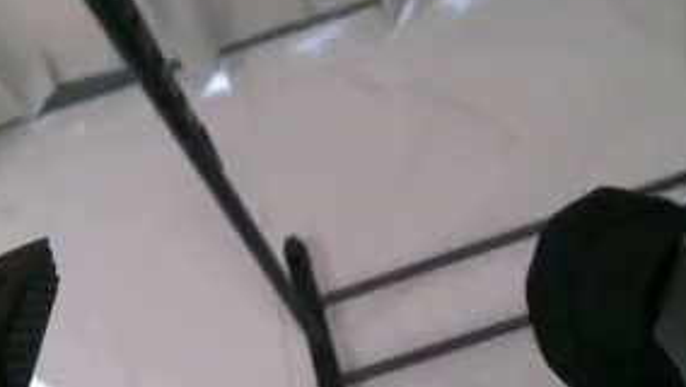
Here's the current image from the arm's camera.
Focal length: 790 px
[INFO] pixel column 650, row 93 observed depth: 134cm
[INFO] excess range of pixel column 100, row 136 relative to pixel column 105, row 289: 22cm
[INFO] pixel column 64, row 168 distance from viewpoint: 155cm
